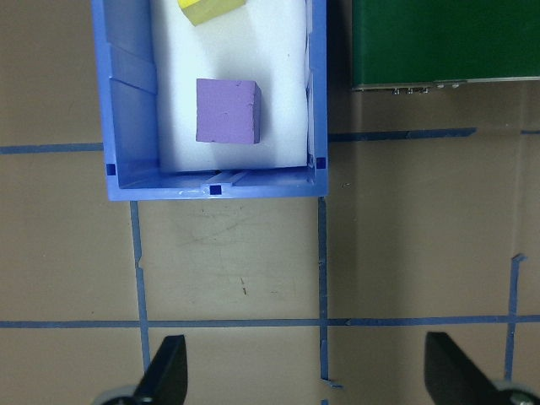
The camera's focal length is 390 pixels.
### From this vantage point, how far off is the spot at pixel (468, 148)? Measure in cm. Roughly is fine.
It's about 46 cm away.

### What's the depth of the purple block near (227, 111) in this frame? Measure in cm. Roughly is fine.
The camera is 38 cm from the purple block near (227, 111).

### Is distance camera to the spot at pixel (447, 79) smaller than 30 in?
yep

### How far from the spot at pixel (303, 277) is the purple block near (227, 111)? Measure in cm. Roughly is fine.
roughly 24 cm

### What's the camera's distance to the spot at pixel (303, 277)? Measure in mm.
Around 501 mm.

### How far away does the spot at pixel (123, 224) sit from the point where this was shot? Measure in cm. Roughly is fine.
Depth: 51 cm.

